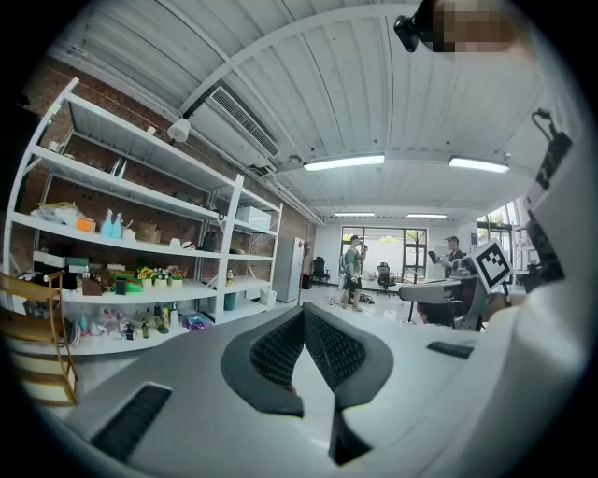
distance camera to the spot at pixel [256, 120]: 1.60 meters
the spot at pixel [351, 156] to the spot at pixel [293, 230] dist: 2.93 meters
spatial distance the spot at pixel [258, 308] to the spot at pixel [327, 121]: 2.97 meters
the spot at pixel [351, 156] distance to camera: 1.72 meters
depth at the spot at pixel [293, 230]: 4.37 meters
depth gap the spot at pixel [287, 302] vs the spot at pixel [258, 308]: 0.94 meters
the spot at pixel [219, 147] observed depth: 1.75 meters
